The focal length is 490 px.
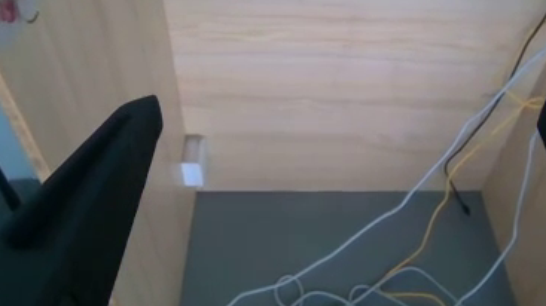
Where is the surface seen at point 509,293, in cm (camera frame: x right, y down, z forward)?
(50.6, 30.3, 105.2)

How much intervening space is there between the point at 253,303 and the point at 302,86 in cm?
44.9

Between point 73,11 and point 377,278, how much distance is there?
819 millimetres

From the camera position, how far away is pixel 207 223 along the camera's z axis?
1.144 m

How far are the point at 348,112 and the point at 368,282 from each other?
364 millimetres

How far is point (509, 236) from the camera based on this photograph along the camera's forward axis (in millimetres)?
1063

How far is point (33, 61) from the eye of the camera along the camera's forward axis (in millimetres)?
413

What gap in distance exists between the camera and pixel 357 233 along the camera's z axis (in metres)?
1.127

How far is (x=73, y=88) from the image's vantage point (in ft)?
1.607

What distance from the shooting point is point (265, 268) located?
108.4cm

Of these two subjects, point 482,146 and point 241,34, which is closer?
point 241,34

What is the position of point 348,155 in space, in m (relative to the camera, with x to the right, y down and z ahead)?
(0.168, 0.008, 1.105)

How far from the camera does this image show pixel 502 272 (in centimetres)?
107.8

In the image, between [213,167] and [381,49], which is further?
[213,167]

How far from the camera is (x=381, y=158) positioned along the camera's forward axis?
1.116 m

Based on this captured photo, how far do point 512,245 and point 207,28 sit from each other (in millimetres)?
775

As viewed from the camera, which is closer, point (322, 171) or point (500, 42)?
point (500, 42)

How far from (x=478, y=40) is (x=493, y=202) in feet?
1.418

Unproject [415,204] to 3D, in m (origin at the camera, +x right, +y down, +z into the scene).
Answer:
(0.336, 0.124, 1.166)

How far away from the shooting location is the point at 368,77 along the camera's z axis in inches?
37.26

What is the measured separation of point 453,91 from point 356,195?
0.346 meters
